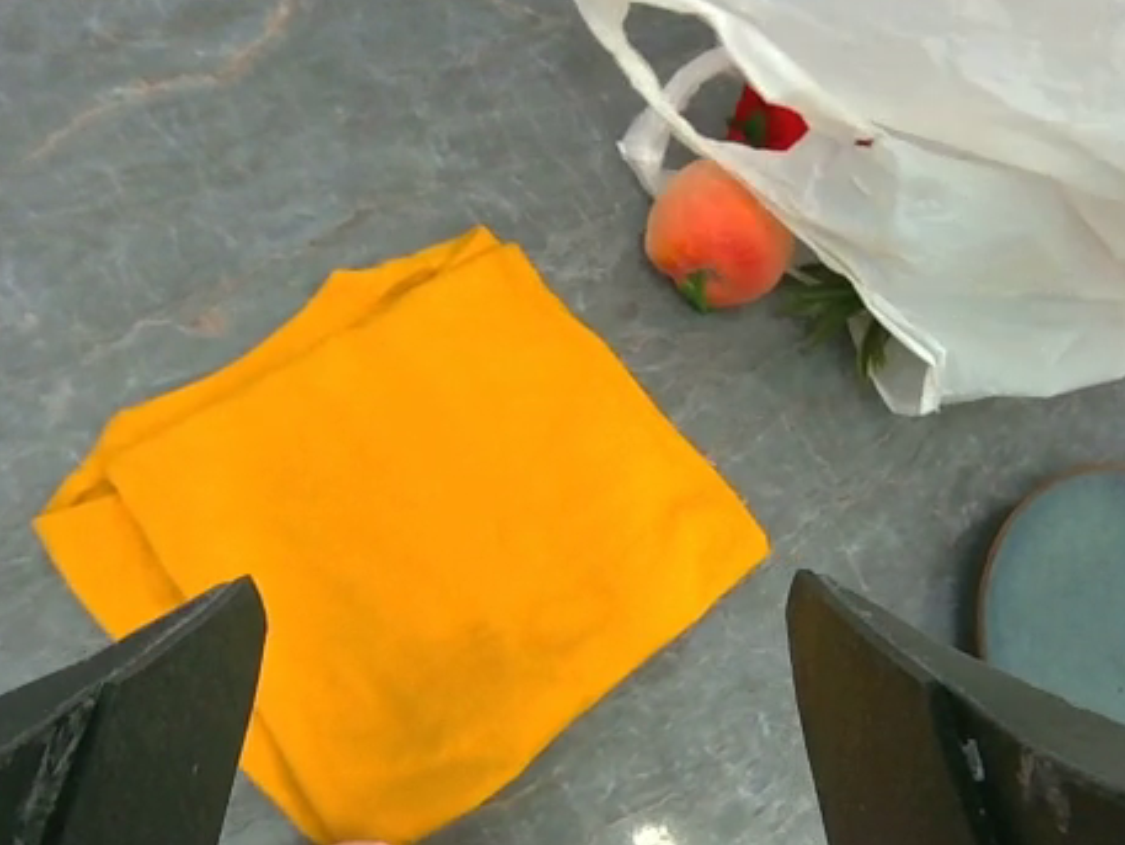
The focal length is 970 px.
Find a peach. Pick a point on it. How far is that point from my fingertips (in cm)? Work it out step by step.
Where the fingertips would meet: pixel (522, 600), depth ≈ 14.9 cm
Peach: pixel (712, 240), depth ≈ 47.1 cm
Ahead = object depth − fingertip depth = 47.1 − 14.9 = 32.2 cm
Right of the fingertips ≈ 8.9 cm
Down from the fingertips ≈ -13.5 cm
Distance = √(ahead² + right² + down²) = √(32.2² + 8.9² + (-13.5)²) = 36.0 cm
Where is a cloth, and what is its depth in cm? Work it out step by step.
Location: (473, 525)
Edge pixels: (242, 358), (563, 725)
Size in pixels = √((563 − 242)² + (725 − 358)²) = 488 px
Physical size ≈ 22.9 cm
Distance from the camera = focal length × physical size ÷ size in pixels = 970 × 22.9 ÷ 488 = 45.5 cm
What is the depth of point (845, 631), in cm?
12.5
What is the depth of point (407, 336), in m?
0.471
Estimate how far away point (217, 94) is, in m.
0.520
